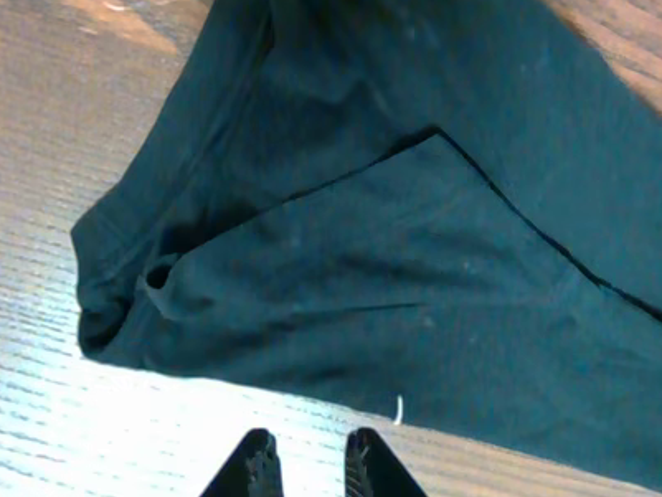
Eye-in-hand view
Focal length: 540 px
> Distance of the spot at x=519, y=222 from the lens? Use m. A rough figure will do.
~0.22 meters.
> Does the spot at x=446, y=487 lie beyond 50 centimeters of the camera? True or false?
False.
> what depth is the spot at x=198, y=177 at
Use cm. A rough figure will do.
~20 centimeters.
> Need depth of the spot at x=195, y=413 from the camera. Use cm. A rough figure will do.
~22 centimeters.
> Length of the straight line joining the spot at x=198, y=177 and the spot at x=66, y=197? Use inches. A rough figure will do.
~2 inches.
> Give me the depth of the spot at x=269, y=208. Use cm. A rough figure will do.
~21 centimeters.
